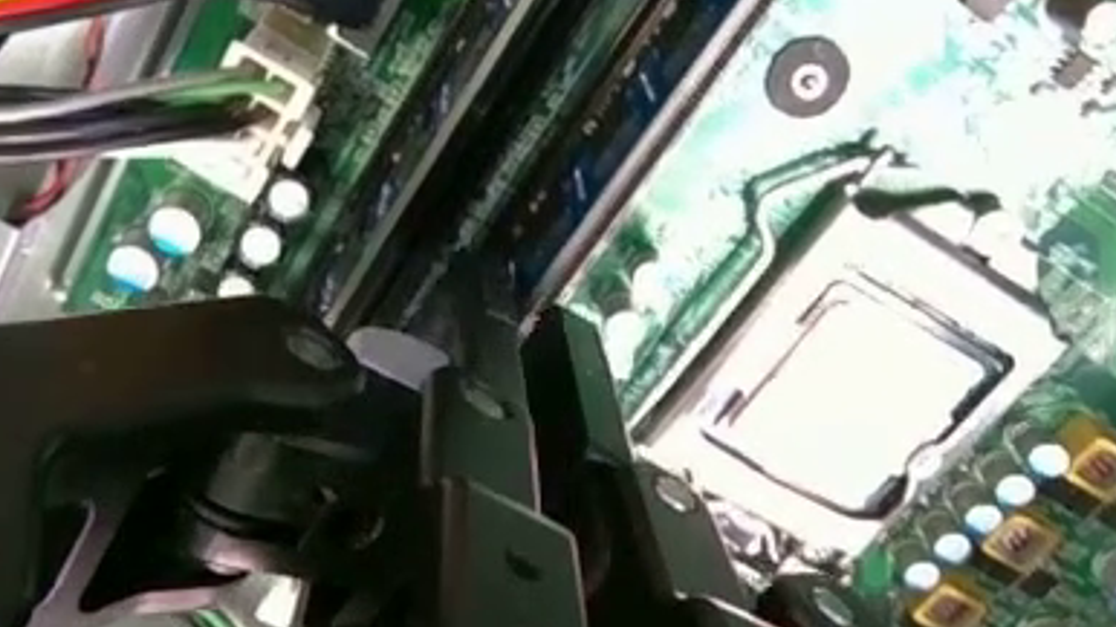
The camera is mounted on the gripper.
[INFO] the processor socket at (877, 351) aperture needed (cm): 5.5
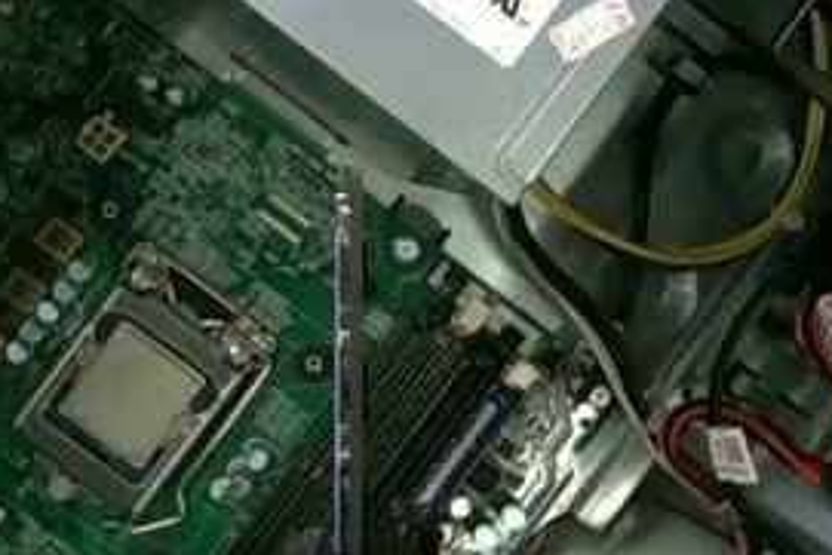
[INFO] the CPU socket aperture needed (cm): 4.7
